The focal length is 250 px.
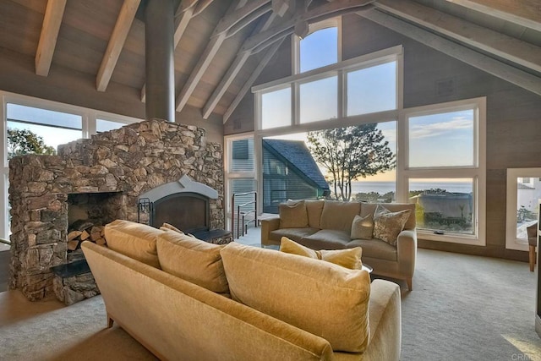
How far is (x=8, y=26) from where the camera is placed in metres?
3.60

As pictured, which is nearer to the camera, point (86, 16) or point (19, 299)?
point (19, 299)

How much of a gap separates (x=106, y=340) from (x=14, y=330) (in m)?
0.88

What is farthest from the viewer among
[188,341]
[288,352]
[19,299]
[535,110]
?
[535,110]

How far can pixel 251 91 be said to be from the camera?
22.1 feet

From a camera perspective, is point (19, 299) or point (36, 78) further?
point (36, 78)

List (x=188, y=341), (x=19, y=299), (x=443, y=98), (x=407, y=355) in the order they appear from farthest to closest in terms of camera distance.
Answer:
(x=443, y=98) → (x=19, y=299) → (x=407, y=355) → (x=188, y=341)

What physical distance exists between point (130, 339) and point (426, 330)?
2452 millimetres

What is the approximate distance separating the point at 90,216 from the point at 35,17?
302 centimetres

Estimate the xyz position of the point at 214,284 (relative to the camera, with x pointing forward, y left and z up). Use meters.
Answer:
(1.38, 0.31, -0.57)

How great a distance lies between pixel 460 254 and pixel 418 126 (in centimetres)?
232

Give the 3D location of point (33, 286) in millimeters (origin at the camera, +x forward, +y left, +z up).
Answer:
(2736, 2564, -1142)

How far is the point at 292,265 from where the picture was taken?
1122mm

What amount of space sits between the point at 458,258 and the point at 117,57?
6593 millimetres

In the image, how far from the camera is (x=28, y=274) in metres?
2.73

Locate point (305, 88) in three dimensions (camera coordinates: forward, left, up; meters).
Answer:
(5.99, -0.83, 2.18)

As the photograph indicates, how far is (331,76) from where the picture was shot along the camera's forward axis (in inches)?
220

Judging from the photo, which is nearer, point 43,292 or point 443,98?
point 43,292

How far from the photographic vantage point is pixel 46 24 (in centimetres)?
360

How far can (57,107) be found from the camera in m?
4.23

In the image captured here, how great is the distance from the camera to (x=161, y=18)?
13.6 feet

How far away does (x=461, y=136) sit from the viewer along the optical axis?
4340mm

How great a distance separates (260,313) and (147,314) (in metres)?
0.98
